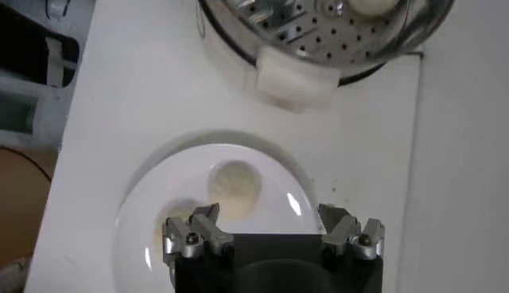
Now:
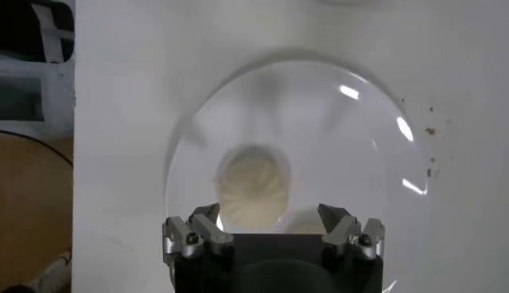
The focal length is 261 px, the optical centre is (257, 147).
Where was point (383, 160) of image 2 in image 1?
[290, 224]
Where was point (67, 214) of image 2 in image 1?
[33, 221]
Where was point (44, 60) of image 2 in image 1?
[45, 83]
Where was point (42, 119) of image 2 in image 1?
[30, 132]
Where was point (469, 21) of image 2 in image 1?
[370, 128]
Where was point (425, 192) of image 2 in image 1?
hidden
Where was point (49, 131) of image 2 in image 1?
[34, 144]
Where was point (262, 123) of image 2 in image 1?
[200, 184]
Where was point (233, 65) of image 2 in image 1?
[186, 138]
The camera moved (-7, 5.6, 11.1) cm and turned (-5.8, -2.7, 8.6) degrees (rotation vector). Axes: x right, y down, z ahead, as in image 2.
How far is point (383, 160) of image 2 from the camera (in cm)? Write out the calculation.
Match in image 1: (290, 224)
Lens distortion: small
Corrected for the turn = (290, 224) rotated by (5.8, 2.7, -8.6) degrees = (311, 190)
Parallax in x = 311 − 383 = -72 px
Pixels from centre = 311 − 257 = 54 px
Depth = (focal length × move right − pixels from centre × move ahead) / parallax = (261 × (-7) − 54 × 11.1) / (-72) = (-1827 − 599.4) / (-72) = -2426.4 / (-72) = 33.7 cm
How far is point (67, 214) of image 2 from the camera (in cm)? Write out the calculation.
Match in image 1: (33, 221)
Lens distortion: small
Corrected for the turn = (33, 221) rotated by (5.8, 2.7, -8.6) degrees = (70, 220)
Parallax in y = 220 − 214 = 6 px, too small to triangulate
Depth ≈ 93.2 cm
